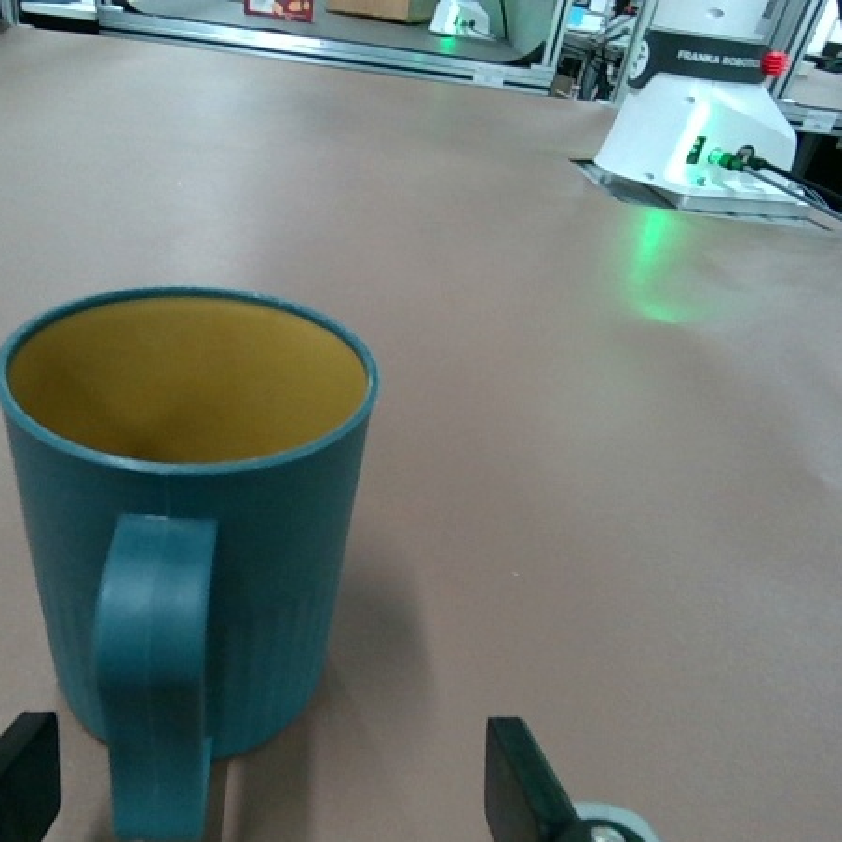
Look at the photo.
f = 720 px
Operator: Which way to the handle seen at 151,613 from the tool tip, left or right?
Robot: Left, as far as I can tell.
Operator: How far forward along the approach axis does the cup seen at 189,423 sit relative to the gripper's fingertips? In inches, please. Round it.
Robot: The cup seen at 189,423 is 2in ahead.
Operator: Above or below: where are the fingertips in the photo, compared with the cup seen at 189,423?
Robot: In the photo, the fingertips are below the cup seen at 189,423.
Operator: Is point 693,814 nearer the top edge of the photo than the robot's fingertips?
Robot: No.
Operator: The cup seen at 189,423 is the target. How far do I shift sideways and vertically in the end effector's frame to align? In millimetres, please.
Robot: It's 27mm to the left and 67mm up.
